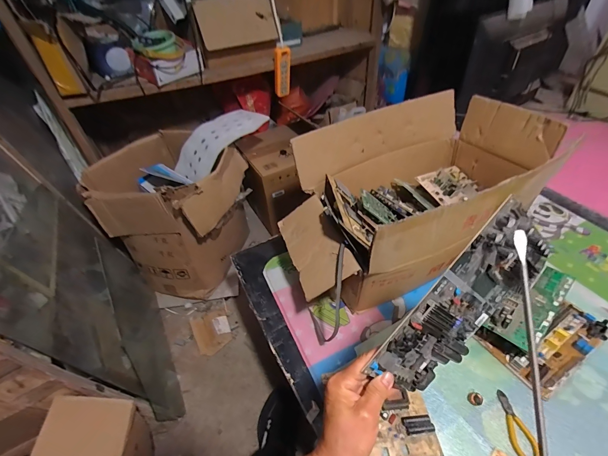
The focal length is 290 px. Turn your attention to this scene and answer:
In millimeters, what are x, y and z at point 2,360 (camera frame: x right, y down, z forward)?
(-435, 192, 425)

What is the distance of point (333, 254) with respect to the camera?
60.0 cm

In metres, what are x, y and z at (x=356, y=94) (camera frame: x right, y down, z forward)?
(0.287, -0.727, 1.594)

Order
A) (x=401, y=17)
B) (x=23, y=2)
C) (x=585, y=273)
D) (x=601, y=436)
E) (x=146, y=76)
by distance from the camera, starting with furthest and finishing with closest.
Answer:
(x=401, y=17)
(x=146, y=76)
(x=23, y=2)
(x=585, y=273)
(x=601, y=436)

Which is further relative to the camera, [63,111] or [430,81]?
[430,81]

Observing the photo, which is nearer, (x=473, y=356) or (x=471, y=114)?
(x=473, y=356)

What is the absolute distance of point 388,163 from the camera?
0.87 metres

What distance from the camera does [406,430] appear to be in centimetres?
51.2

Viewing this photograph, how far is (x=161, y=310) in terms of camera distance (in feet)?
3.46

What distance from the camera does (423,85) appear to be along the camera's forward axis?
4.332 feet

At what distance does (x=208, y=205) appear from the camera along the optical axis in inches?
33.96

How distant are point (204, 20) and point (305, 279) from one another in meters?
0.98

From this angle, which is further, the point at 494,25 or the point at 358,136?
the point at 494,25

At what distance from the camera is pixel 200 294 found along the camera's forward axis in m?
1.05

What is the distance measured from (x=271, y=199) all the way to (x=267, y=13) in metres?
0.68

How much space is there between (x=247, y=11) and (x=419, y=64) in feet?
2.42

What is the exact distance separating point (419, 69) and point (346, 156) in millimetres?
798

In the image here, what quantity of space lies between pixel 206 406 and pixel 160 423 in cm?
11.9

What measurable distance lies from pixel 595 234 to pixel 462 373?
0.58m

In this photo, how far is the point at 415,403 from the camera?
539 millimetres

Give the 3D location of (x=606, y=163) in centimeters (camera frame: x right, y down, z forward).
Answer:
(118.1, -25.3, 114.7)

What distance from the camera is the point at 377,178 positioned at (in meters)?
0.87

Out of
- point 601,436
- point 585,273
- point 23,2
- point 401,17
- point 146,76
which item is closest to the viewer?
point 601,436
